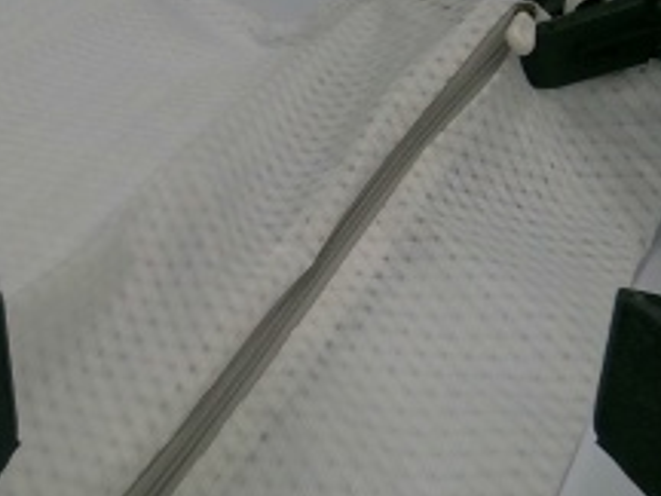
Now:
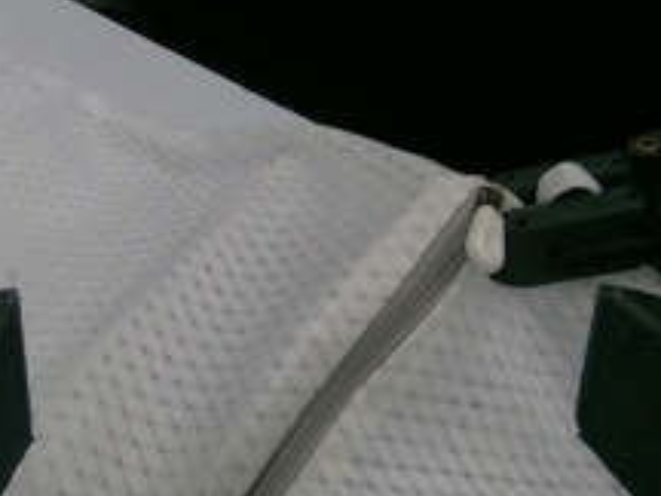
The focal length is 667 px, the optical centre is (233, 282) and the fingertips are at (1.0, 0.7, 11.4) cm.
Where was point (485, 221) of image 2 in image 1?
[521, 19]
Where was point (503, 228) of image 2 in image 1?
[535, 27]
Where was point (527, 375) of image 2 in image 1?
[559, 159]
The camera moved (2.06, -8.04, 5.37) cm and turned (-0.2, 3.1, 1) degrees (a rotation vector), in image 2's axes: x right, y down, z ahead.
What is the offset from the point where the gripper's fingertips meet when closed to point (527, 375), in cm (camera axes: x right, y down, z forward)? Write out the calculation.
In image 1: (559, 159)
Lens distortion: small
With the camera's turn undone = (559, 159) rotated by (0.2, -3.1, -1) degrees = (513, 154)
Disparity in y = 154 - 375 = -221 px
Pixels from centre = 154 - 282 = -128 px
Depth = (focal length · move down - pixels from centre · move ahead) / disparity = (667 · (-8.04) - (-128) · 5.37) / (-221) = (-5362.68 - (-687.36)) / (-221) = -4675.32 / (-221) = 21.2 cm
Right of the camera = (x - centre x) · depth / focal length = (527 - 233) · 21.2 / 667 = 9.3 cm
Down from the camera = (y - centre y) · depth / focal length = (375 - 282) · 21.2 / 667 = 3.0 cm
Offset = (right, down, depth) - fingertips = (9.3, 3.0, 21.2) - (1.0, 0.7, 11.4) = (8.3, 2.3, 9.8) cm
Would the fingertips close on that exact spot? no
